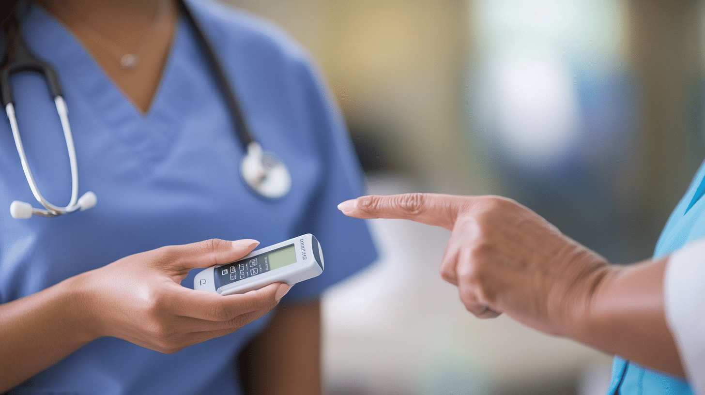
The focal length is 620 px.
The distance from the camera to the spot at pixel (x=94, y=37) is 60 cm.
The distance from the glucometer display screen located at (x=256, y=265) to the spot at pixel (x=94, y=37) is 30 cm.
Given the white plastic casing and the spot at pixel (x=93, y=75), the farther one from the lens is the spot at pixel (x=93, y=75).
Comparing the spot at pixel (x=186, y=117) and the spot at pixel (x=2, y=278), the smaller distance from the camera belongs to the spot at pixel (x=2, y=278).
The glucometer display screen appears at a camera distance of 47 cm.
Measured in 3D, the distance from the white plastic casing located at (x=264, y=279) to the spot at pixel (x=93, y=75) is 28 cm.
